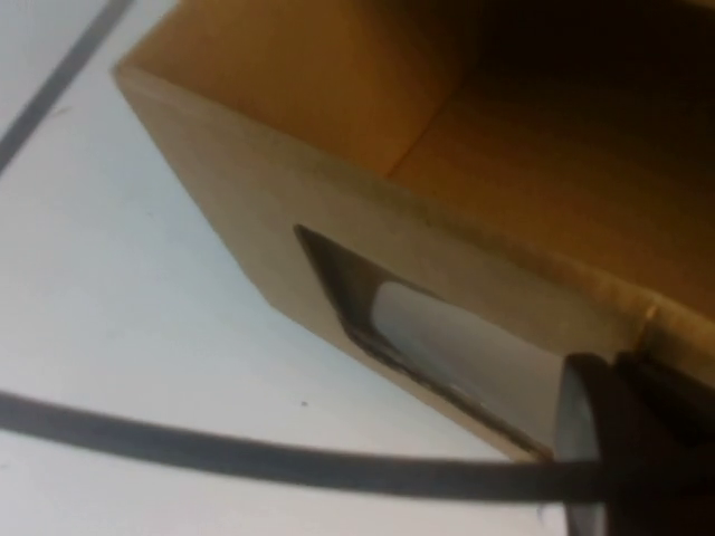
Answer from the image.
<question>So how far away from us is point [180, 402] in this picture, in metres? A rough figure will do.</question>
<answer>0.45 metres.</answer>
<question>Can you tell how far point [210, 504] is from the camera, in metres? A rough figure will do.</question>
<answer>0.41 metres.</answer>
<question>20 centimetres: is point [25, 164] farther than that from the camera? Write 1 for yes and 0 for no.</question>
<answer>1</answer>
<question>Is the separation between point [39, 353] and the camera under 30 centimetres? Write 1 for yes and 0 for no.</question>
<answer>0</answer>
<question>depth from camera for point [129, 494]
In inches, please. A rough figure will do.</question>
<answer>17 inches.</answer>
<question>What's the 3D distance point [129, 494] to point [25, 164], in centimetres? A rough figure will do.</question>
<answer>33 centimetres.</answer>
